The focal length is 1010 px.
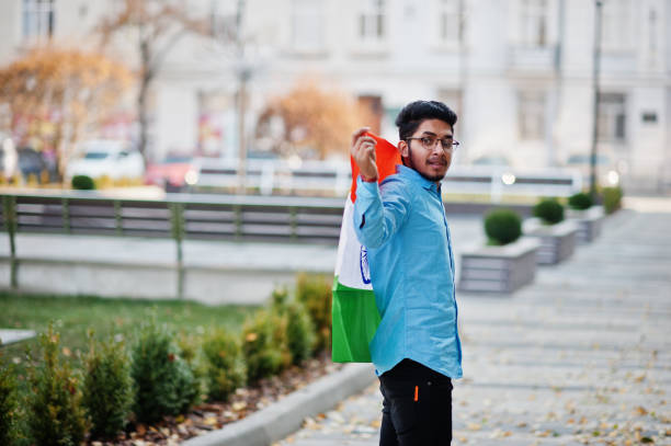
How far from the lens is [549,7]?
49031mm

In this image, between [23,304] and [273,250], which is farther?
[273,250]

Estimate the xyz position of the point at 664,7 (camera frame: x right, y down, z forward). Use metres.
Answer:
(16.12, -10.57, 49.38)

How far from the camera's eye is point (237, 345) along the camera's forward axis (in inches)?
287

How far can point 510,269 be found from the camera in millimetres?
13008

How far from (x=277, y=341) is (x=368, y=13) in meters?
42.6

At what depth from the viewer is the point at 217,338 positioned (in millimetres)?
7129

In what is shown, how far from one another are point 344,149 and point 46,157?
38.6 ft

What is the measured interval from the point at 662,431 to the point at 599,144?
44.3 m

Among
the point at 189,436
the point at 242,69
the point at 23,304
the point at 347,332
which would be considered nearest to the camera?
the point at 347,332

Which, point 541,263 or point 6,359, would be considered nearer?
point 6,359

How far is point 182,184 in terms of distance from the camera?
2986 centimetres

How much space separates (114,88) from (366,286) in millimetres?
30923

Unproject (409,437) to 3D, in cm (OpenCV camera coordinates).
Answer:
(28, 81, 380)

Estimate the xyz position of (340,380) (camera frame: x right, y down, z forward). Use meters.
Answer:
(0.04, 1.21, 7.76)

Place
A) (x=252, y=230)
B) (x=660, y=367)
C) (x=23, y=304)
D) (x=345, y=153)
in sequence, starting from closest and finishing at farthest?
(x=660, y=367) → (x=23, y=304) → (x=252, y=230) → (x=345, y=153)

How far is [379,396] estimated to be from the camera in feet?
26.0

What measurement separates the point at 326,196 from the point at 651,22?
27.3 m

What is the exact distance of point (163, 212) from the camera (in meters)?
14.5

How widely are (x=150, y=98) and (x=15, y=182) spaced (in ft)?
73.2

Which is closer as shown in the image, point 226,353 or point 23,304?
point 226,353

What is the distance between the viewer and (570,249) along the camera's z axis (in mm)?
17953

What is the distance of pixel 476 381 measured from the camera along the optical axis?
8.29 m
